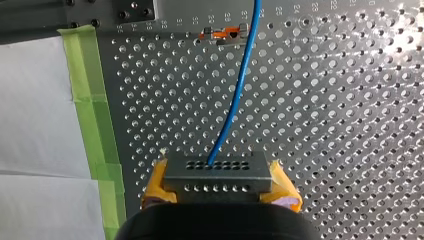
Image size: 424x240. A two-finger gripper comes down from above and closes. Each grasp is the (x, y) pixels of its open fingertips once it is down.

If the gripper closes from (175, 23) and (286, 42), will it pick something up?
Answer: Yes

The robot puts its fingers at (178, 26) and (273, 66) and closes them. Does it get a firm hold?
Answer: Yes

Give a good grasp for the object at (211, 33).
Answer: [[177, 18], [281, 52]]

